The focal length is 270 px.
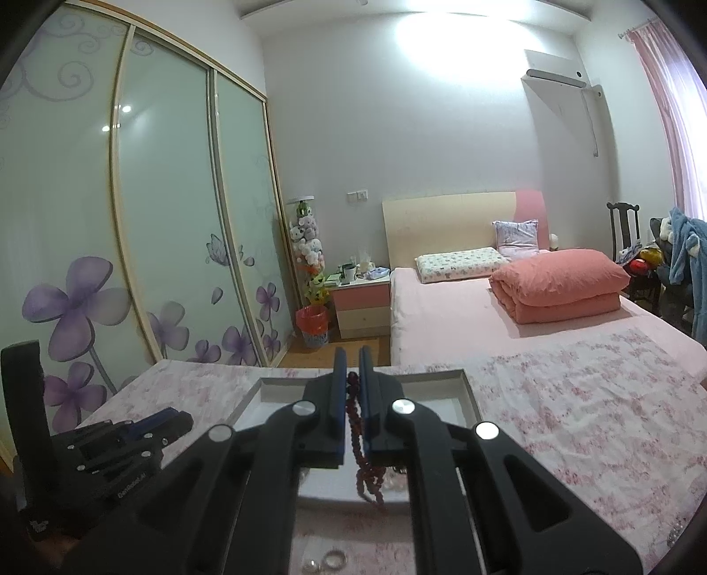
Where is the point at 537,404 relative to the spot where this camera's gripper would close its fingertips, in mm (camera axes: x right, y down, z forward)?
(254, 123, 154)

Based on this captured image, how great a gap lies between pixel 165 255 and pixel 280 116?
179.6 cm

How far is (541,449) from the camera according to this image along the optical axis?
215mm

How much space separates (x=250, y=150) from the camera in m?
1.820

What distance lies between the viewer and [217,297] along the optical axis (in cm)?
141.6

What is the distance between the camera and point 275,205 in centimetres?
223.2

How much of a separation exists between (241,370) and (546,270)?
1271 mm

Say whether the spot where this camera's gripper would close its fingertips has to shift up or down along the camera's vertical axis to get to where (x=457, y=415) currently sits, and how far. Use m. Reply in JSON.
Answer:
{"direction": "down", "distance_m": 0.132}

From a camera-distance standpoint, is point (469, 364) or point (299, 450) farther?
point (469, 364)

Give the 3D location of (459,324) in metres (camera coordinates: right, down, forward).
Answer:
(0.506, 0.168, 1.202)

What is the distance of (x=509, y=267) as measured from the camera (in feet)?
4.017

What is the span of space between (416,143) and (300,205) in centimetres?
111.1

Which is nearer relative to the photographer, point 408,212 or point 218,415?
point 218,415

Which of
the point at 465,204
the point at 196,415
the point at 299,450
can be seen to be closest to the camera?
the point at 299,450

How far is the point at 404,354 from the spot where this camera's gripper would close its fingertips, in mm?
978

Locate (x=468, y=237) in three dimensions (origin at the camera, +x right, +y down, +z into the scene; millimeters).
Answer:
(961, -425, 2082)

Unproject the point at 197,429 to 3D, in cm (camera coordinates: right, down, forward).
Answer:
(-24.6, 22.4, 33.9)

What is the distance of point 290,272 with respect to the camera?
7.984 ft

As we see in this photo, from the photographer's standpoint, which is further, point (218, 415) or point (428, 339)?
point (428, 339)

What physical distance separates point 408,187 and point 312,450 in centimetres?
230.0

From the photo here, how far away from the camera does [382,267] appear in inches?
91.76

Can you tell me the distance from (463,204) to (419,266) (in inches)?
27.12

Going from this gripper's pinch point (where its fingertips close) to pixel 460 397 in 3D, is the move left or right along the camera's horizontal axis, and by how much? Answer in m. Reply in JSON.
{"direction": "right", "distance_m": 0.153}

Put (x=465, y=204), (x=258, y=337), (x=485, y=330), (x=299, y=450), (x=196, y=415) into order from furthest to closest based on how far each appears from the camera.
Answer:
1. (x=465, y=204)
2. (x=258, y=337)
3. (x=485, y=330)
4. (x=196, y=415)
5. (x=299, y=450)

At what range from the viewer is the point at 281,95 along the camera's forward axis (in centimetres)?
203.1

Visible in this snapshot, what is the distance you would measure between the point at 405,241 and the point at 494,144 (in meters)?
1.219

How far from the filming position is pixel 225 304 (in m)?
1.486
